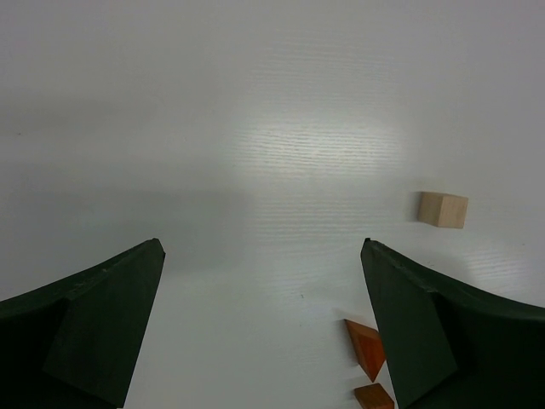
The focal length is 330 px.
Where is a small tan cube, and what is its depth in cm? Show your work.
Pixel: (441, 209)
Endpoints: (440, 227), (445, 193)
Span in the image = √((445 - 440)² + (227 - 193)²) = 34 px
True span ≈ 3.1 cm
Distance = focal length · true span / span in the image = 330 · 3.1 / 34 = 30.1 cm
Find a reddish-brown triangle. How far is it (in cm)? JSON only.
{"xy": [366, 341], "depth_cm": 31.1}
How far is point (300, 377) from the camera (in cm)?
33.2
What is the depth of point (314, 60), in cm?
28.0
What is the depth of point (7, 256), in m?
0.252
